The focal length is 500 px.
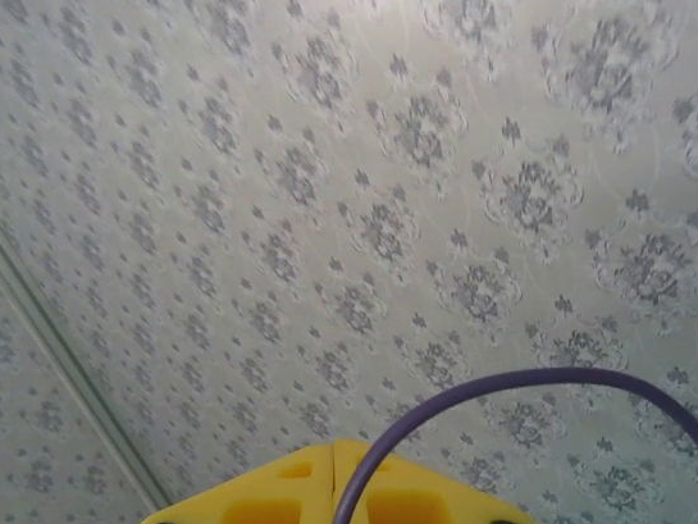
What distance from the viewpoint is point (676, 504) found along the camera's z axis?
391 mm

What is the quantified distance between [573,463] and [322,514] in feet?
1.392

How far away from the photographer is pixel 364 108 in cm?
36.4

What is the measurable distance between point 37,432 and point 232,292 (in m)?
0.448

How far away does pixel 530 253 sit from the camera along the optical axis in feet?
1.166

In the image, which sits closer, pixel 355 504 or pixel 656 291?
pixel 355 504

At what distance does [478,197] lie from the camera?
35.5 centimetres

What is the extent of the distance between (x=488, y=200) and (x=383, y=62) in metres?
0.119

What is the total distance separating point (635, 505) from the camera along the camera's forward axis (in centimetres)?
40.9

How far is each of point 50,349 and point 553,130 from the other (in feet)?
2.471

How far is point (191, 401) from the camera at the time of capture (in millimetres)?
667

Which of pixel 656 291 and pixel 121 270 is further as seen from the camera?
pixel 121 270

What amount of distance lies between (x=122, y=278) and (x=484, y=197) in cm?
46.2

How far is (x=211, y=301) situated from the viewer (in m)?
0.548

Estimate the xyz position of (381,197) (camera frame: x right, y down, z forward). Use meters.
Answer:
(0.024, -0.049, 0.391)

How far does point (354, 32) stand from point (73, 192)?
410mm

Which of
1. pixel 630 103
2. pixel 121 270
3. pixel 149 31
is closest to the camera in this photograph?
pixel 630 103

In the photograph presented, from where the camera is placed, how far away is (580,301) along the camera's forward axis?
0.354 m

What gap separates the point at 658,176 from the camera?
0.982 ft

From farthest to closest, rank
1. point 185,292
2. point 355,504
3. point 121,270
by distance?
point 121,270
point 185,292
point 355,504

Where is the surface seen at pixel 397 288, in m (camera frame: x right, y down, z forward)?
(0.040, 0.023, 0.422)

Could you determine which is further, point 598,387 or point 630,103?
point 598,387

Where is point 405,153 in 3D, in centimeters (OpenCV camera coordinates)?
(4.0, -7.8, 36.6)
